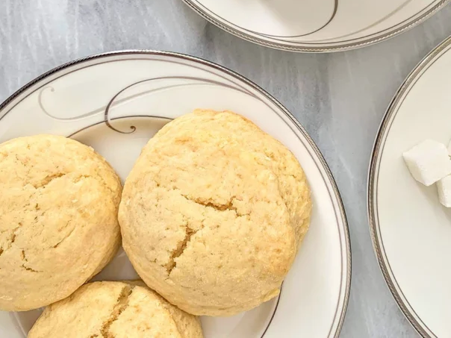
Q: Width of the golden brown scone at pixel column 214, row 213 please.
A. 15.6 centimetres B. 7.3 centimetres
A: B
Q: Estimate the distance from the camera to the golden brown scone at pixel column 214, row 213.
A. 3.2 centimetres B. 14.7 centimetres C. 6.8 centimetres D. 31.6 centimetres
A: D
